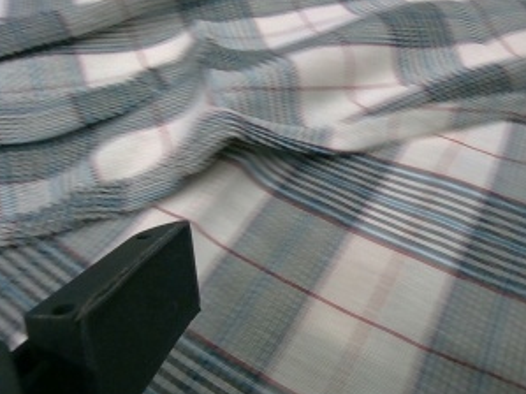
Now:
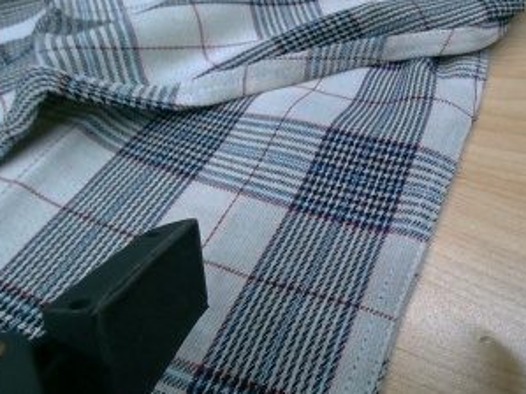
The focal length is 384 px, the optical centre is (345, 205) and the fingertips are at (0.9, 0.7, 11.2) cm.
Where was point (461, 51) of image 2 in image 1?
out of view
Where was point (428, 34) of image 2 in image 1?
out of view
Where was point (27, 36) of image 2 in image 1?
[177, 61]
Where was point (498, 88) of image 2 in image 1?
out of view
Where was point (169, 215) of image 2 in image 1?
[334, 270]
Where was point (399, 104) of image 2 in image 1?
out of view
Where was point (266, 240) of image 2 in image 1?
[438, 309]
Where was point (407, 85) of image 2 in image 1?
out of view
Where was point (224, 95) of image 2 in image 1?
[373, 142]
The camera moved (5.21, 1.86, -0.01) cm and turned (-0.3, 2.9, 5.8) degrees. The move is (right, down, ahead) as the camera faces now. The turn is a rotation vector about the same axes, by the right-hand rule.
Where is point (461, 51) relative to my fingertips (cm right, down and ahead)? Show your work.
Match in image 1: out of view, so can't triangulate
Estimated depth ≈ 17.8 cm
Right of the camera = (x - centre x) × depth / focal length = (461 - 345) × 17.8 / 384 = 5.4 cm
Down from the camera = (y - centre y) × depth / focal length = (51 - 205) × 17.8 / 384 = -7.1 cm
Offset = (right, down, depth) - fingertips = (5.4, -7.1, 17.8) - (0.9, 0.7, 11.2) = (4.5, -7.8, 6.6) cm
Between the fingers? no
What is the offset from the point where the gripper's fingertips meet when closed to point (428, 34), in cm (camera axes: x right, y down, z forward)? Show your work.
Match in image 1: out of view, so can't triangulate
Estimated depth ≈ 17.4 cm
Right of the camera = (x - centre x) × depth / focal length = (428 - 345) × 17.4 / 384 = 3.8 cm
Down from the camera = (y - centre y) × depth / focal length = (34 - 205) × 17.4 / 384 = -7.7 cm
Offset = (right, down, depth) - fingertips = (3.8, -7.7, 17.4) - (0.9, 0.7, 11.2) = (2.9, -8.4, 6.2) cm
Between the fingers? no
